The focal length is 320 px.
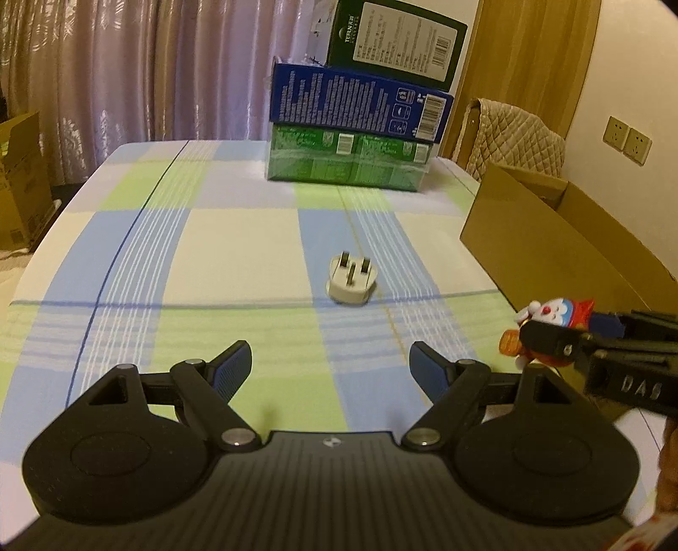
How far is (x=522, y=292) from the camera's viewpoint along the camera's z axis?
1.077ft

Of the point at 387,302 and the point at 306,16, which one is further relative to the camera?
the point at 306,16

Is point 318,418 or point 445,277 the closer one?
point 318,418

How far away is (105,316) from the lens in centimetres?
23.7

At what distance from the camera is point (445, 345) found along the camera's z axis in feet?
0.938

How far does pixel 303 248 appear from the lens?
36.4 cm

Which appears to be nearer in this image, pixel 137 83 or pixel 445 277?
pixel 445 277

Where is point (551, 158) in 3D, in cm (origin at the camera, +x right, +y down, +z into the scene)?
(65.4, -33.1, 73.7)

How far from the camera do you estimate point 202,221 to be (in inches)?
14.66

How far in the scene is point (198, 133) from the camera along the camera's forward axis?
4.113 ft

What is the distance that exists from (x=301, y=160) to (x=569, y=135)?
939 millimetres

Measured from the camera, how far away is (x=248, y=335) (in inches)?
10.20

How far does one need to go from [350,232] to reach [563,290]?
0.880 feet

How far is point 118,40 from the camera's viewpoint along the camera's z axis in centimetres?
84.9

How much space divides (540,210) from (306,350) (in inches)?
11.24

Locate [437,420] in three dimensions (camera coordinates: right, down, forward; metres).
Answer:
(0.025, 0.036, 0.066)

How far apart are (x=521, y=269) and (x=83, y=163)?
5.792 ft

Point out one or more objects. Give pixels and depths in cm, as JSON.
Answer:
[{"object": "white three-pin plug", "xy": [351, 282], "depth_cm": 30.0}, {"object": "checked tablecloth", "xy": [237, 263], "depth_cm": 32.5}]
